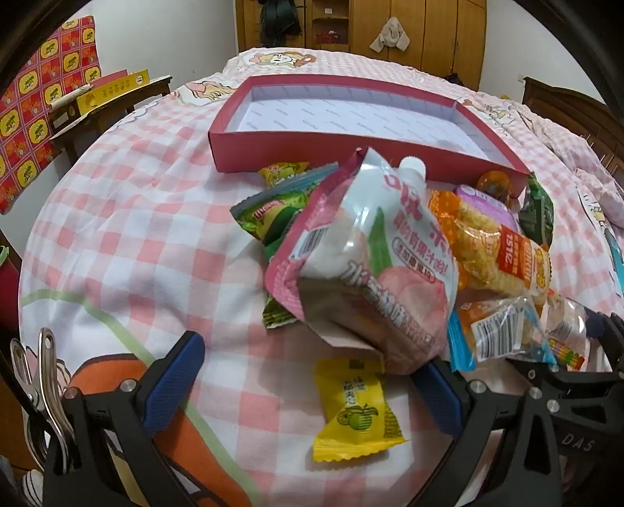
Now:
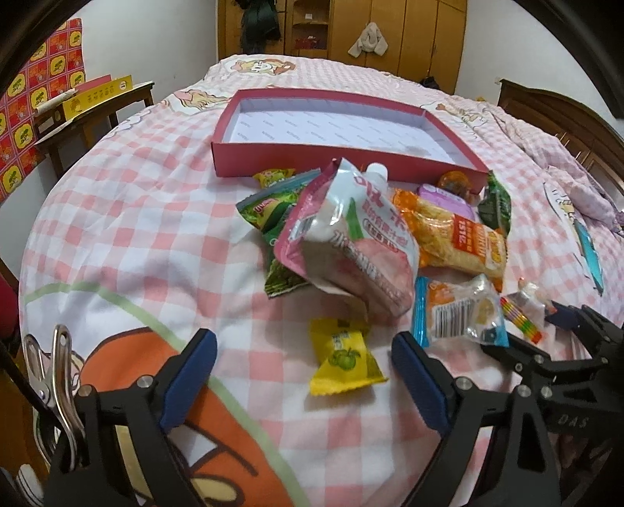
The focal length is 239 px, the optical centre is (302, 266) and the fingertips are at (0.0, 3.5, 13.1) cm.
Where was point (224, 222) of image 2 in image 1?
[221, 229]
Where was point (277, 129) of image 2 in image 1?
[291, 118]
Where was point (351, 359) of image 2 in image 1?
[366, 418]
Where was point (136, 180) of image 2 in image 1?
[131, 177]
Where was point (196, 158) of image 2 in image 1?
[197, 151]
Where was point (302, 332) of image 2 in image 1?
[305, 375]
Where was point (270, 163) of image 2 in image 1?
[279, 155]
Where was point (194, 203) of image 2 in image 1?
[188, 205]
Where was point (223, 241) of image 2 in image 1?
[218, 254]
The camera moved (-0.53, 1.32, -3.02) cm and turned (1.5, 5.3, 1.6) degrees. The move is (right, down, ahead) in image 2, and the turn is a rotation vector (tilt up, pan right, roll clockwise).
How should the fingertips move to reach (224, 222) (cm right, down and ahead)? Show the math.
Same point in image 1: (221, 229)
Lens distortion: small
With the camera's turn undone = (221, 229) rotated by (-1.5, -5.3, -1.6) degrees = (195, 237)
Shift in x = 195 - 224 = -29 px
Pixels from centre = 195 - 302 = -107 px
Depth = (focal length * move right - pixels from centre * move ahead) / shift = (239 * (-0.53) - (-107) * (-3.02)) / (-29) = (-126.67 - 323.14) / (-29) = -449.81 / (-29) = 15.5 cm
Right of the camera ~ -5.3 cm
Down from the camera ~ -3.0 cm
From the fingertips = (right, down, depth) - fingertips = (-5.3, -3.0, 15.5) - (0.0, 3.5, 13.1) = (-5.3, -6.5, 2.4) cm
Between the fingers? no
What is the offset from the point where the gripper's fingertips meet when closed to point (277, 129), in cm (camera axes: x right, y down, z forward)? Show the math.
Same point in image 1: (291, 118)
Lens distortion: too large to triangulate
Estimated depth ~ 23.4 cm
Right of the camera ~ -2.8 cm
Down from the camera ~ -15.3 cm
From the fingertips = (right, down, depth) - fingertips = (-2.8, -15.3, 23.4) - (0.0, 3.5, 13.1) = (-2.8, -18.8, 10.3) cm
Between the fingers? no
